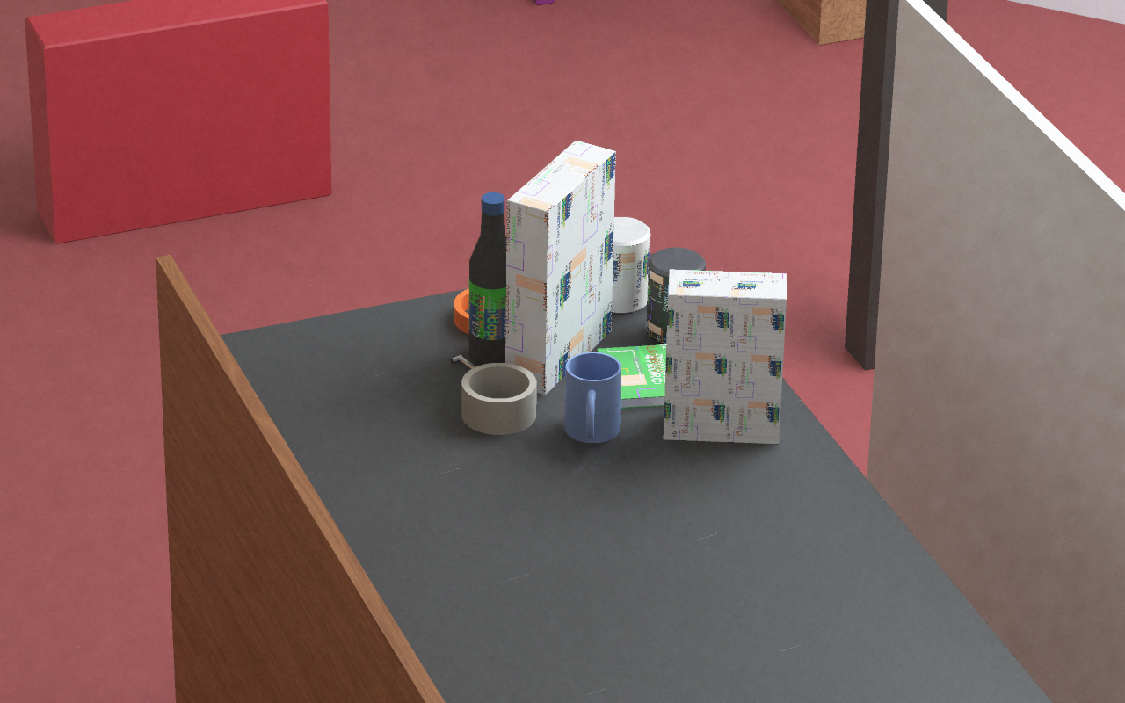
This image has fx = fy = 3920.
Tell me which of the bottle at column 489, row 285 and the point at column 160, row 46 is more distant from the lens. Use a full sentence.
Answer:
Of the bottle at column 489, row 285 and the point at column 160, row 46, the more remote from the camera is the point at column 160, row 46.
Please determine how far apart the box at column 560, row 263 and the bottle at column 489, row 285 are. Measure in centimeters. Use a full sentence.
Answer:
The 3D distance between the box at column 560, row 263 and the bottle at column 489, row 285 comes to 11 centimeters.
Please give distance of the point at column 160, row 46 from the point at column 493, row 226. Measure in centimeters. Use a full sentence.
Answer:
Measured point to point, the point at column 160, row 46 and the point at column 493, row 226 are 189 centimeters apart.
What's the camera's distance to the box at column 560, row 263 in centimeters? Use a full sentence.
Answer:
The box at column 560, row 263 lies at roughly 490 centimeters from the camera.
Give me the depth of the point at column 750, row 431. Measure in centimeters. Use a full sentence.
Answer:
In camera coordinates, the point at column 750, row 431 has a depth of 487 centimeters.
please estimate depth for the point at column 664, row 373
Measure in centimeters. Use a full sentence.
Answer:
Along the camera's viewing axis, the point at column 664, row 373 is 499 centimeters out.
